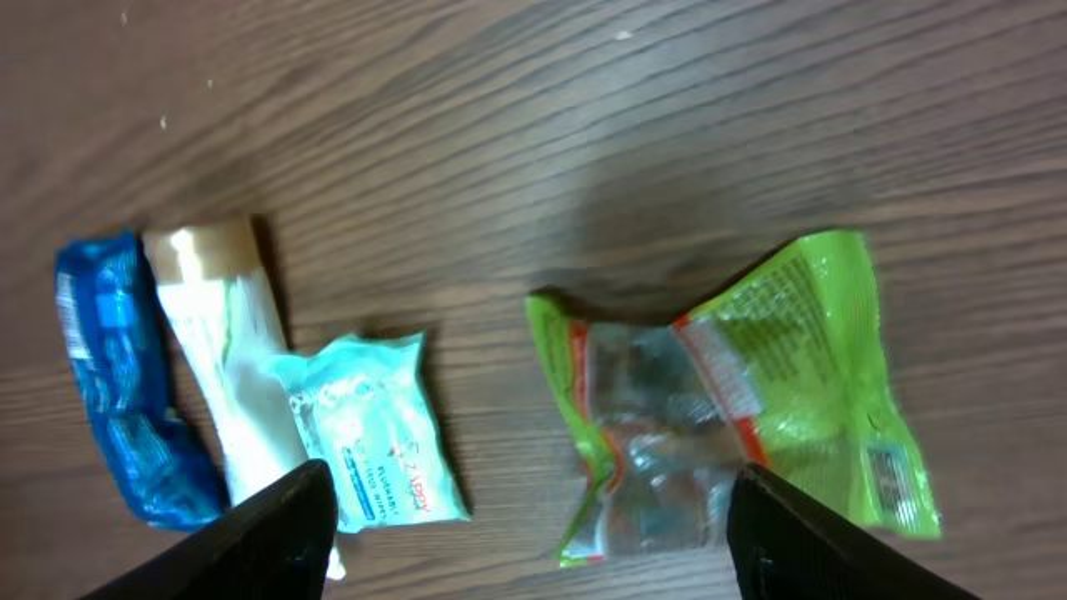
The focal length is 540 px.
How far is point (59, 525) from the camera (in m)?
0.38
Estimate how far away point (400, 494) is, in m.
0.28
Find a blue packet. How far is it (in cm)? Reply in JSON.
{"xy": [157, 459], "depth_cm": 30.7}
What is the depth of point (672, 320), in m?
0.26
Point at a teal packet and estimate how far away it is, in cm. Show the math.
Position in the image: (354, 389)
Edges: (307, 452), (434, 420)
Span in the image = √((434 − 307)² + (452 − 420)²) = 131 px
Physical span ≈ 6.5 cm
Depth = focal length × physical span / span in the image = 540 × 6.5 / 131 = 26.8 cm
